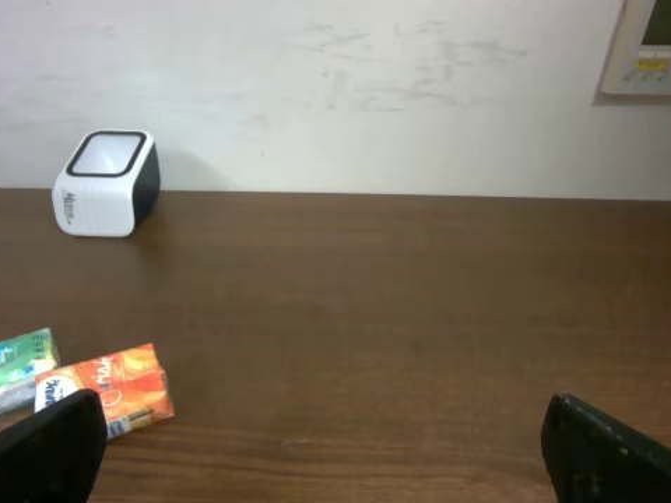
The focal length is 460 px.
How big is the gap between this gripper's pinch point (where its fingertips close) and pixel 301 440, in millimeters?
207

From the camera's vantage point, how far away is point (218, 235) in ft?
1.687

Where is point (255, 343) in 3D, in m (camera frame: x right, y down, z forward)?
(-0.064, 0.073, 0.361)

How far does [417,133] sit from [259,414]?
424 millimetres

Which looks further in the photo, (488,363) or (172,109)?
(172,109)

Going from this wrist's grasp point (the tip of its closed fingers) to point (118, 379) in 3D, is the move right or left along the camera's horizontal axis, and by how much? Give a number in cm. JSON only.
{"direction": "left", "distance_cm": 13.6}

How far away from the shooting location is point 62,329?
366 millimetres

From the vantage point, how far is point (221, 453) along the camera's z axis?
10.76 inches

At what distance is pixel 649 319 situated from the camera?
0.405 metres

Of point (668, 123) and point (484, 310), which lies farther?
point (668, 123)

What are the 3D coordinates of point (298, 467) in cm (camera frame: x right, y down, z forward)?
(-2.2, 12.8, 26.8)

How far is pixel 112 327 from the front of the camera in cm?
37.0

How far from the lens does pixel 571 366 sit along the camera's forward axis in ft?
1.148

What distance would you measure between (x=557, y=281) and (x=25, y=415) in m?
0.460

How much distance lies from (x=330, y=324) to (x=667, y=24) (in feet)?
1.679

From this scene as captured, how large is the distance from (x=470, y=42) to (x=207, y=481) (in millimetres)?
526

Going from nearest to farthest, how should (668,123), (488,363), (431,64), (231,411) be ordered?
(231,411) < (488,363) < (431,64) < (668,123)

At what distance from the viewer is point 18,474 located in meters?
0.068

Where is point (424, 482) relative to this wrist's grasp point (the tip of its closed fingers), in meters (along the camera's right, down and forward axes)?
(0.054, 0.099, 0.168)

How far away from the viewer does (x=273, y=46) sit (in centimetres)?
53.8

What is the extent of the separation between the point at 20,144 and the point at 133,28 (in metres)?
0.233

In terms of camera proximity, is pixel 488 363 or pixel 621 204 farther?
pixel 621 204

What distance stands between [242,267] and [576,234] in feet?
1.285

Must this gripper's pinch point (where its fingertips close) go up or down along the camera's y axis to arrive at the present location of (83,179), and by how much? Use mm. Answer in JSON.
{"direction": "up", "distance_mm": 113}

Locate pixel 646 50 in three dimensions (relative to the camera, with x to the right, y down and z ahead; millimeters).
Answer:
(361, -233, 532)

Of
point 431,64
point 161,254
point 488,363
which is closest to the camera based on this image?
point 488,363

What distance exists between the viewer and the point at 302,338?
0.368m
